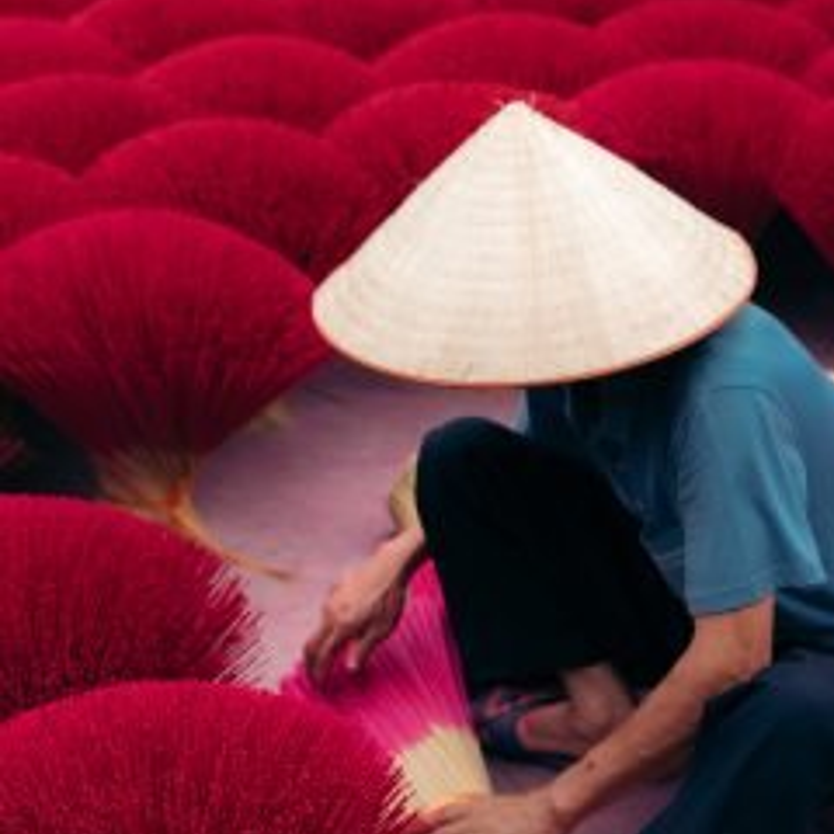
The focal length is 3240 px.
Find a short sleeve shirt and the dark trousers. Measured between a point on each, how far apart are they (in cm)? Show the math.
Short sleeve shirt: pixel (752, 484), depth ≈ 284.7 cm
Dark trousers: pixel (620, 613), depth ≈ 317.0 cm
Offset across the image ≈ 16.3 cm
Depth offset = 317.0 - 284.7 = 32.3 cm
Total distance = sqrt(offset across the image^2 + depth offset^2) = sqrt(16.3^2 + 32.3^2) = 36.2 cm
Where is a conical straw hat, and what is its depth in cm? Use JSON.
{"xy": [533, 265], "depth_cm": 289.6}
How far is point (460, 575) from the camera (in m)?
3.21
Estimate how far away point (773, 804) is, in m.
2.89
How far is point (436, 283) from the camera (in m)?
2.92
